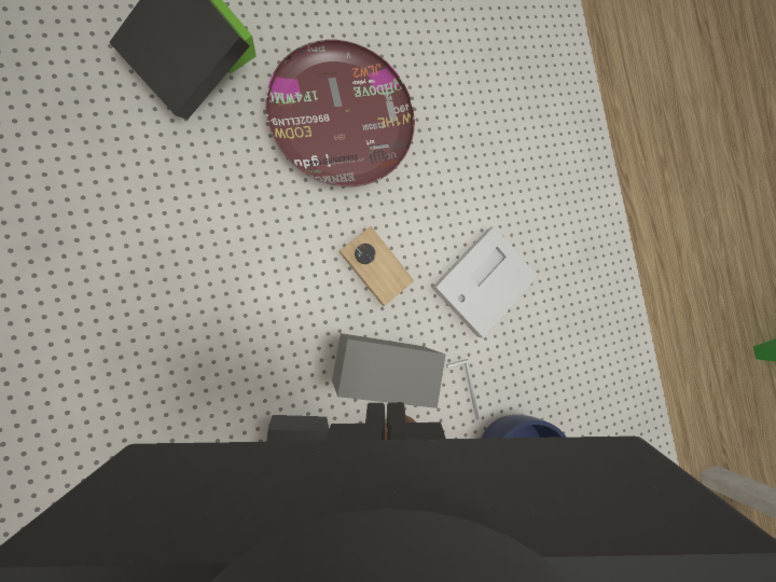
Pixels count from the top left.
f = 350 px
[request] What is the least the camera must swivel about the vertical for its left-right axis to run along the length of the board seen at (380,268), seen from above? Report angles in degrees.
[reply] 50
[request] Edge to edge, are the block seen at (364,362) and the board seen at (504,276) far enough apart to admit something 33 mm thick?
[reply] Yes.
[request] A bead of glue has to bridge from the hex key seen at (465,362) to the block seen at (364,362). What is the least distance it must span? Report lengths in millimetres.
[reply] 32
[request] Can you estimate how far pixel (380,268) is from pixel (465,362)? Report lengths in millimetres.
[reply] 151
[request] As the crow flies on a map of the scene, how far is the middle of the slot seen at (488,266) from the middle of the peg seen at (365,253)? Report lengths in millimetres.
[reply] 149
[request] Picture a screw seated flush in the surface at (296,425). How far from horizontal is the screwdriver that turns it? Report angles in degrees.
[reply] 1
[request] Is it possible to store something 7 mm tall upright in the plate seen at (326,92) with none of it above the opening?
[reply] Yes.
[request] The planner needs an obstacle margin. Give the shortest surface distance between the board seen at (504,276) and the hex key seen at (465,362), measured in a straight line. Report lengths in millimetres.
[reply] 29
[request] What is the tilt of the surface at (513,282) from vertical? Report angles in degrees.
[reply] 90
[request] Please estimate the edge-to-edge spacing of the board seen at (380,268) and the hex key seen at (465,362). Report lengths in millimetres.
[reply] 103
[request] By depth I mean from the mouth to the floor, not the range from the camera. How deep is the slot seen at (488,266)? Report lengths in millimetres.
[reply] 7
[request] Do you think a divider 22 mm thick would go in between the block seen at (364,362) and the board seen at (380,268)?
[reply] Yes.
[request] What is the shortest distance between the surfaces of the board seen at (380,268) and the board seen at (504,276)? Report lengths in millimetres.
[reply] 26
